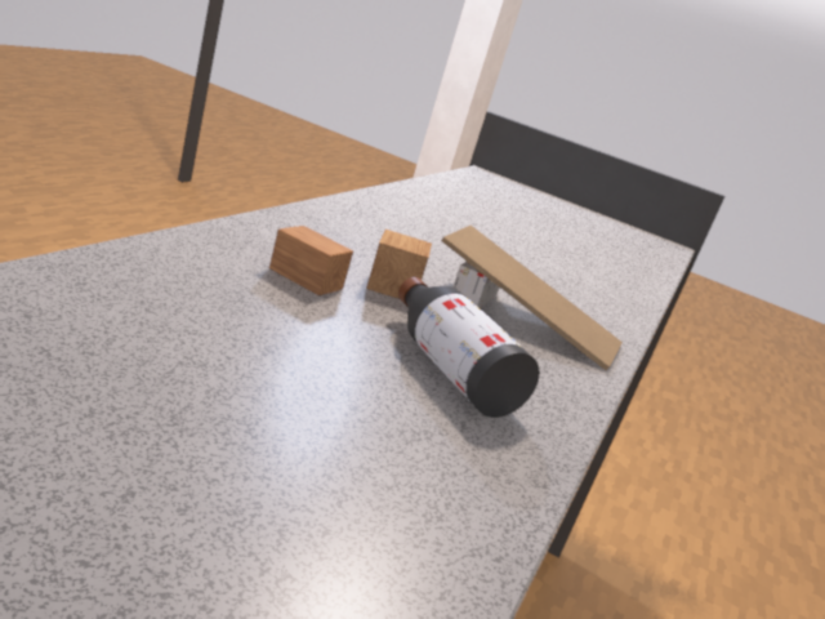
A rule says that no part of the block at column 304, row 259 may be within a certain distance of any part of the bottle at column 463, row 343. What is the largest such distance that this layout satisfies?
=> 67 mm
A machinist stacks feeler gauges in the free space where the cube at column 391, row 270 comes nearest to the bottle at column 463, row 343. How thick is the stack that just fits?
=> 41 mm
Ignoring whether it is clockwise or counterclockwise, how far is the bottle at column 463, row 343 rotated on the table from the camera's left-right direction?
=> 62 deg
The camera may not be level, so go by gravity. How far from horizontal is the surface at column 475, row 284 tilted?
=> 90 deg
